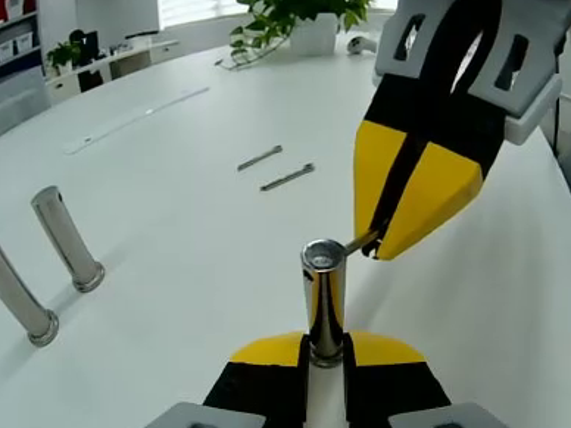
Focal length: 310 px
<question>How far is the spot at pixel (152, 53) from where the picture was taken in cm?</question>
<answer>269.0 cm</answer>
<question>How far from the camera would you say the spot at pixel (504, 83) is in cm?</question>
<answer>8.5 cm</answer>
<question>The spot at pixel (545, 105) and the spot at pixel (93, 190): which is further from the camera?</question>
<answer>the spot at pixel (93, 190)</answer>
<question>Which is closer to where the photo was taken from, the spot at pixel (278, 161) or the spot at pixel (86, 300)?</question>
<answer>the spot at pixel (86, 300)</answer>
